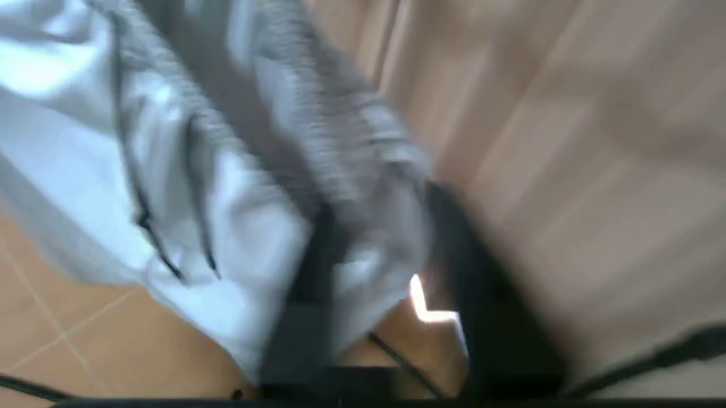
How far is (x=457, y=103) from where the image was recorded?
2.389 feet

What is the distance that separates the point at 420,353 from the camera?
1.089 m

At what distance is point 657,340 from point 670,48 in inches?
24.10

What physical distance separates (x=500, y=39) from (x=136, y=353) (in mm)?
1105

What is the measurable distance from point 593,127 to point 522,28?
0.206 meters

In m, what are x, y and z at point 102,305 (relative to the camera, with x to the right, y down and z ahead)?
(-0.710, 0.280, 1.002)

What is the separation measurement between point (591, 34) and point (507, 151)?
0.246 metres

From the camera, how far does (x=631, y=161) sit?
24.55 inches

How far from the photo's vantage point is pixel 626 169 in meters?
0.636

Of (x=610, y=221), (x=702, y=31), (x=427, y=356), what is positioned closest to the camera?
(x=702, y=31)

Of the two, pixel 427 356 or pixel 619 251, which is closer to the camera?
pixel 619 251

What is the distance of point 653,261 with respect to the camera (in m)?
0.696

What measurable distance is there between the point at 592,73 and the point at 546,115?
9.7 centimetres

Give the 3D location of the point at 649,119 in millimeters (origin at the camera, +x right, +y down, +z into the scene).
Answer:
(446, -130, 572)

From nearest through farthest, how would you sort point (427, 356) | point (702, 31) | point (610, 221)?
point (702, 31), point (610, 221), point (427, 356)

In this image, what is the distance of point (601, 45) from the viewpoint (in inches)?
21.35

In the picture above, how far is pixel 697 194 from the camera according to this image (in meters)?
0.596

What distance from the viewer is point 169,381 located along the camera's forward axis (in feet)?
3.074

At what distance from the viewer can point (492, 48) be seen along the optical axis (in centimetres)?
62.7

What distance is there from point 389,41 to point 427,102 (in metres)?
0.143

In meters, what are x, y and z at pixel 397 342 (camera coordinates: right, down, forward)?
(0.106, 0.416, 1.104)

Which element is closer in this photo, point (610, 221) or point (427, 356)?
point (610, 221)

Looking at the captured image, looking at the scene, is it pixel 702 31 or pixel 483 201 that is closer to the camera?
pixel 702 31
